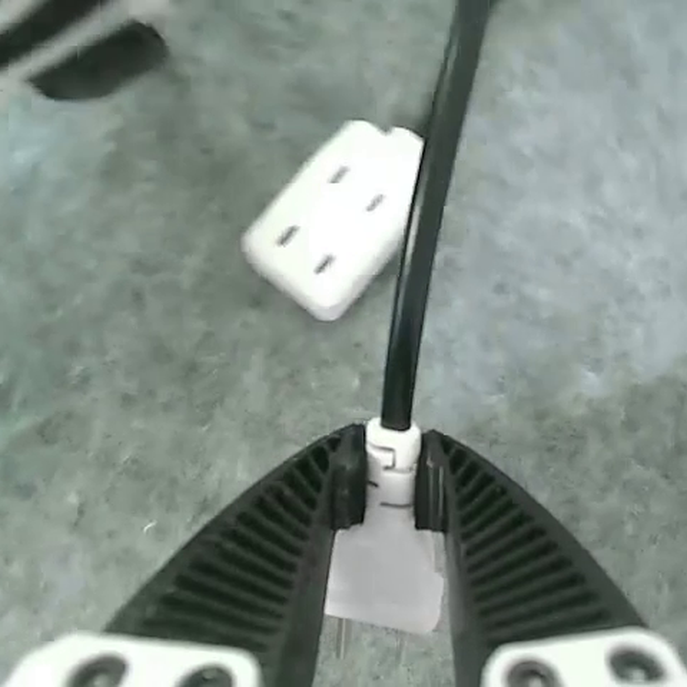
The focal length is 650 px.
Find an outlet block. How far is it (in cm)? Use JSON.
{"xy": [334, 235], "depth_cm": 18.0}
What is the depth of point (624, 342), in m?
0.199
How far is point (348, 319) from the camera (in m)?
0.194
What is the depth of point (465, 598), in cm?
8.9
